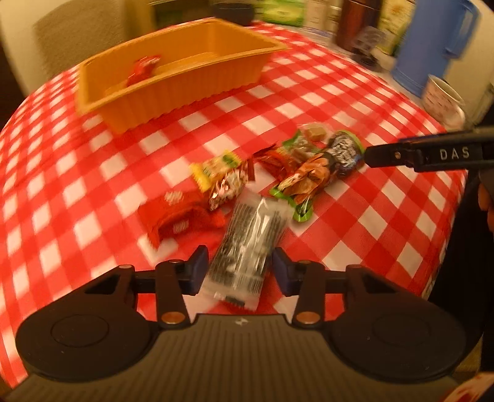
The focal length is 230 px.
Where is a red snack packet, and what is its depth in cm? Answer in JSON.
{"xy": [175, 212], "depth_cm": 17.0}
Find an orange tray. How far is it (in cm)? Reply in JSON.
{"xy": [213, 67], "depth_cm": 23.8}
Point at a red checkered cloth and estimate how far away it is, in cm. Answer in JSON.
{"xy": [76, 183], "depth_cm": 21.1}
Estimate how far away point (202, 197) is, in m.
0.186
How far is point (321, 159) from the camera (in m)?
0.197
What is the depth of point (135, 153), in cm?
23.5
